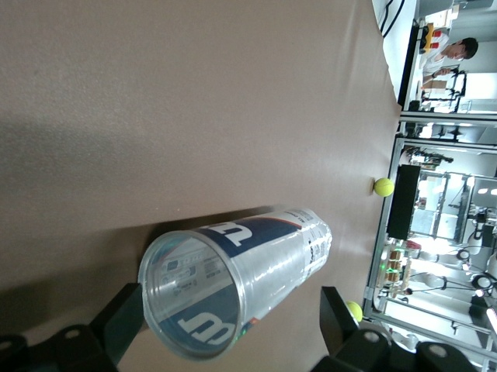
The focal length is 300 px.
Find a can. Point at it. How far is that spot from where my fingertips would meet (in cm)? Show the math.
Where the fingertips would meet: at (232, 302), depth: about 16.4 cm
Can: at (265, 247), depth: about 20.9 cm
Ahead = object depth - fingertip depth = 20.9 - 16.4 = 4.5 cm
Right of the fingertips: about 2.0 cm
Down from the fingertips: about -2.2 cm
Total distance = sqrt(ahead^2 + right^2 + down^2) = sqrt(4.5^2 + 2.0^2 + (-2.2)^2) = 5.4 cm
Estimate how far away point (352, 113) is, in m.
0.627
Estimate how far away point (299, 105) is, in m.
0.374
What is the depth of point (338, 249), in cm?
73.8
